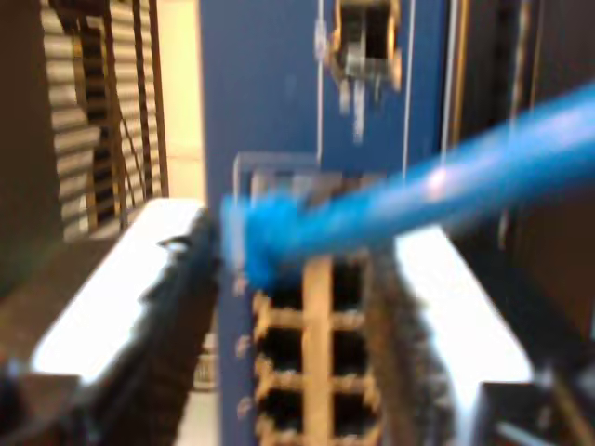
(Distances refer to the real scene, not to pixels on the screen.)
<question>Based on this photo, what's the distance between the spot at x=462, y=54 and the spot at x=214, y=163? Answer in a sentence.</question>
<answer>The distance is about 4.7 centimetres.</answer>
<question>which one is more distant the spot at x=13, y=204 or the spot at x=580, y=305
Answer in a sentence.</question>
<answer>The spot at x=13, y=204, it's more distant.</answer>
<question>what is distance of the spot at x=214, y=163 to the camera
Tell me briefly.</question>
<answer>10.6 centimetres from the camera.</answer>
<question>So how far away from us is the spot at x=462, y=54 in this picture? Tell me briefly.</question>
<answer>Maybe 8.8 centimetres.</answer>
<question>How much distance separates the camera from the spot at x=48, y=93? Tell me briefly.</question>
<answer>Roughly 31.7 centimetres from the viewpoint.</answer>
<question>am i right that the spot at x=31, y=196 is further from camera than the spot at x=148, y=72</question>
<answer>No</answer>
